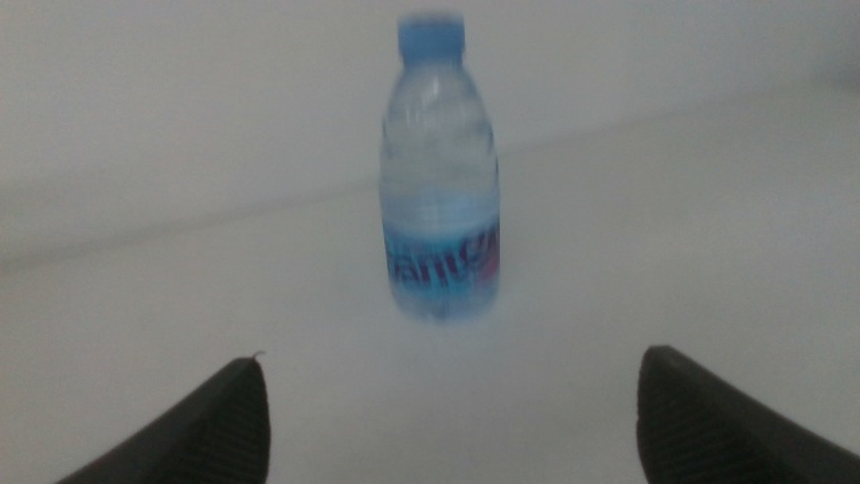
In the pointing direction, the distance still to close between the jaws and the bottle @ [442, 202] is 17.9 cm.
